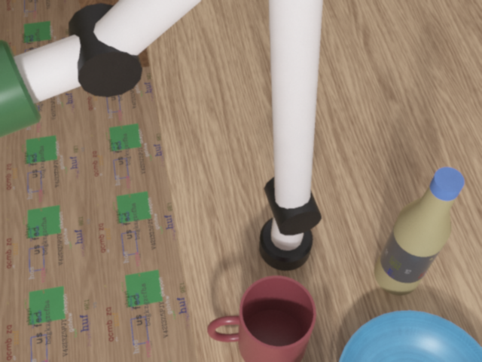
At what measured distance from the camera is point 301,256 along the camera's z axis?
31.39 inches

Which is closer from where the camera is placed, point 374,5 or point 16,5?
point 374,5

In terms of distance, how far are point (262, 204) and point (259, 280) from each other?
0.623ft

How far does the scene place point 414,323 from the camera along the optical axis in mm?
756

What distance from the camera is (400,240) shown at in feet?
2.327

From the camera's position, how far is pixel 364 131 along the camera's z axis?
947 mm

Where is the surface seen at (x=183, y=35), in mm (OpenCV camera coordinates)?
(-97, -245, 1049)

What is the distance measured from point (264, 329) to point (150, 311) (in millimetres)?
982

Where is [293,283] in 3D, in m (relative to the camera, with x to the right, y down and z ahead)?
(0.059, 0.115, 0.705)

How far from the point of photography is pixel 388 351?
758mm

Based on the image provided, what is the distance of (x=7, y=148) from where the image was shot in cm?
198.2

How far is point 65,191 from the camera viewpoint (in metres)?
1.899

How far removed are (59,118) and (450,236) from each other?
1.510 metres

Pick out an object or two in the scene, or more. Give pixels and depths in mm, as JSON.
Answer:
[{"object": "bottle", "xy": [419, 234], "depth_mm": 683}]

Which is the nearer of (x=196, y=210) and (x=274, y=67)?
(x=274, y=67)

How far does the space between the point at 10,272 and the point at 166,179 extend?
521 mm

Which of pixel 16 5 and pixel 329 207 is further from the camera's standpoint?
pixel 16 5

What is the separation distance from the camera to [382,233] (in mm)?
854
